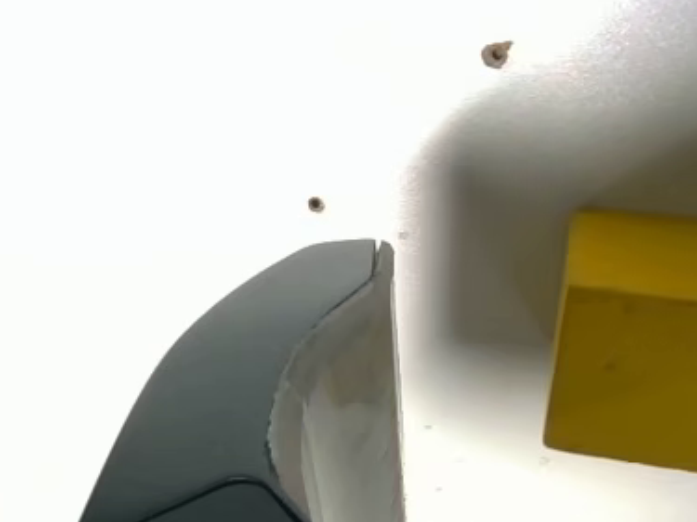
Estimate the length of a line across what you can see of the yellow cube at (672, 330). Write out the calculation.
True size ~ 5.6 cm
Edge pixels: (654, 465), (688, 217)
Size in the image = sqrt((688 - 654)**2 + (465 - 217)**2) = 250 px
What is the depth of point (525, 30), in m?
0.15
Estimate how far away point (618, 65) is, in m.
0.15
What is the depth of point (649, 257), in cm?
14.8
